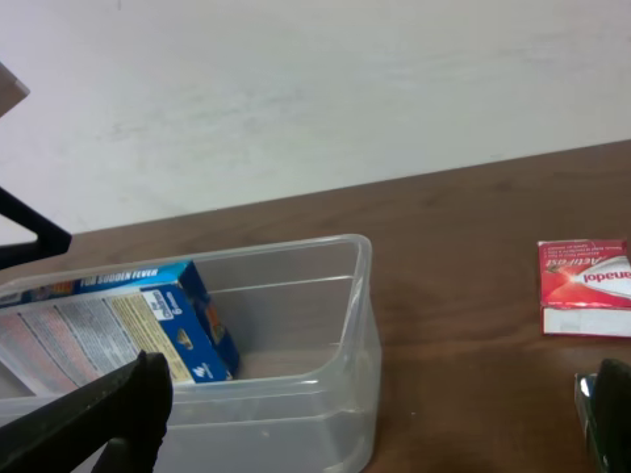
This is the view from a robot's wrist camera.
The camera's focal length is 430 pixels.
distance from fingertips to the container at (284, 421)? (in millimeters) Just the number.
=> 137
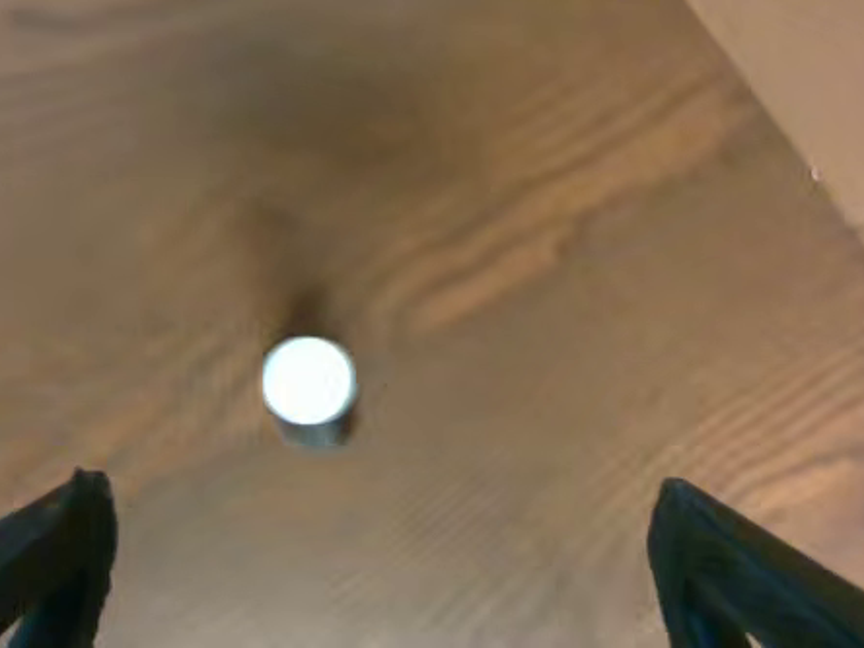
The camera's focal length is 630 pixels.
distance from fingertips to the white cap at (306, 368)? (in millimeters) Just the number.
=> 141
